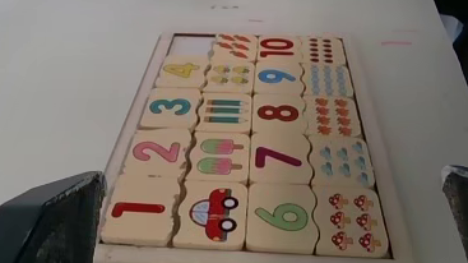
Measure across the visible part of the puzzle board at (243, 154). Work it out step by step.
Real size ≈ 13.1 cm
Edge pixels: (115, 148), (387, 161)
Apparent size = √((387 − 115)² + (161 − 148)²) = 272 px
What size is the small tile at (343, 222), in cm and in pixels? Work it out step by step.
Real size ≈ 2.8 cm
Edge pixels: (315, 222), (383, 222)
Apparent size = 383 − 315 = 68 px
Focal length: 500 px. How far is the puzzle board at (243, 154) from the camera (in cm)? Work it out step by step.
Distance from the camera = focal length × real size ÷ apparent size = 500 × 13.1 ÷ 272 = 24.1 cm
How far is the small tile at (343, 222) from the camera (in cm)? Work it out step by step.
Distance from the camera = focal length × real size ÷ apparent size = 500 × 2.8 ÷ 68 = 20.6 cm
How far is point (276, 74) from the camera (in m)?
0.300
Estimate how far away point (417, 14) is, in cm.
38.0
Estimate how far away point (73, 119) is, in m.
0.267
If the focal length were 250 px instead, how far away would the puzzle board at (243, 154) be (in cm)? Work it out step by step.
Distance from the camera = focal length × real size ÷ apparent size = 250 × 13.1 ÷ 272 = 12.0 cm
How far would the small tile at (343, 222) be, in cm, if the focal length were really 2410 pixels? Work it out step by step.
Distance from the camera = focal length × real size ÷ apparent size = 2410 × 2.8 ÷ 68 = 99.2 cm
